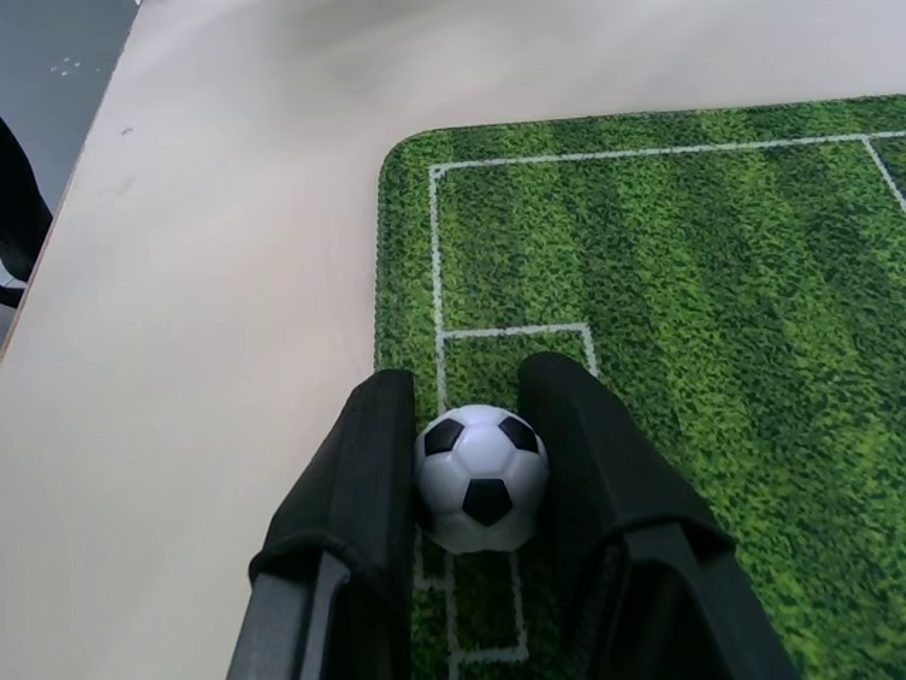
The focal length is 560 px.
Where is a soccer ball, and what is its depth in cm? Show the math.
Pixel: (482, 473)
Edges: (478, 404), (486, 549)
Span in pixels = sqrt((486 - 478)**2 + (549 - 404)**2) = 145 px
Actual span ~ 2.0 cm
Depth = focal length * actual span / span in pixels = 560 * 2.0 / 145 = 7.7 cm
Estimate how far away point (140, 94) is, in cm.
16.3
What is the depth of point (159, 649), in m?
0.087
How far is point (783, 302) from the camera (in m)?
0.109
